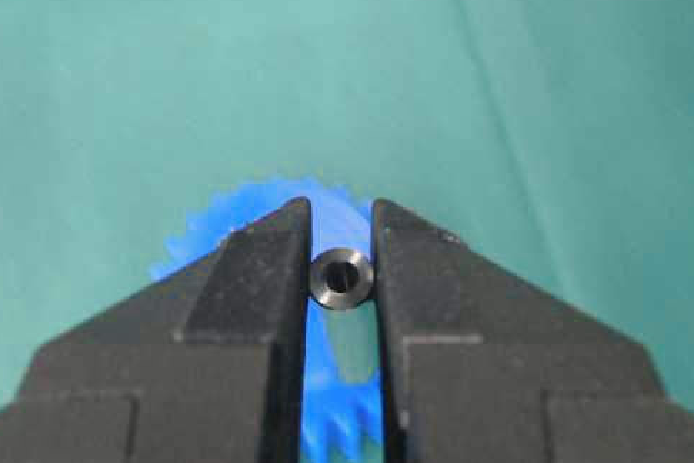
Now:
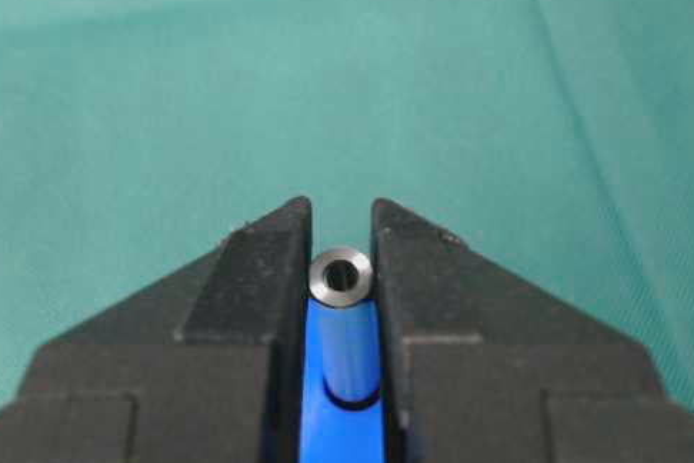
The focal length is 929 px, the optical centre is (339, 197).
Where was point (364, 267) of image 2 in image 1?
moved
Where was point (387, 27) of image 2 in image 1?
[327, 0]
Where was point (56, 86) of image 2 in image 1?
[34, 45]
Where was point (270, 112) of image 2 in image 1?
[223, 71]
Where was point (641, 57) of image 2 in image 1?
[543, 32]
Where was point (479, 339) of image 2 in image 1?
on the gripper
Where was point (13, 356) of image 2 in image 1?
out of view
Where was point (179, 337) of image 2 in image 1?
on the gripper
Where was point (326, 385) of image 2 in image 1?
hidden
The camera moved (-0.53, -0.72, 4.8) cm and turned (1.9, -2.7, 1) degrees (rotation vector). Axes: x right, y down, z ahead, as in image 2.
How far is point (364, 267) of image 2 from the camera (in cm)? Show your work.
In image 1: it moved, so can't triangulate
Depth ≈ 14.3 cm
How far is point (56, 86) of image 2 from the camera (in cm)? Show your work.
In image 1: (34, 45)
Lens distortion: small
Without the rotation = (34, 45) rotated by (-1.9, 2.7, -1) degrees = (81, 83)
Shift in x = 81 − 56 = 25 px
Pixels from centre = 81 − 339 = -258 px
Depth = (focal length × move right − pixels from centre × move ahead) / shift = (929 × (-0.53) − (-258) × 4.8) / 25 = (-492.37 − (-1238.4)) / 25 = 746.03 / 25 = 29.8 cm
